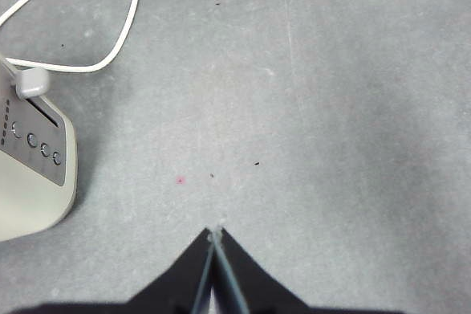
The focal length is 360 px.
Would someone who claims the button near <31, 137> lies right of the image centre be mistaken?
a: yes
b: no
a

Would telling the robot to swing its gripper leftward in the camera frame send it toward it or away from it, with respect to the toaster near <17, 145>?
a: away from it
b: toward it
b

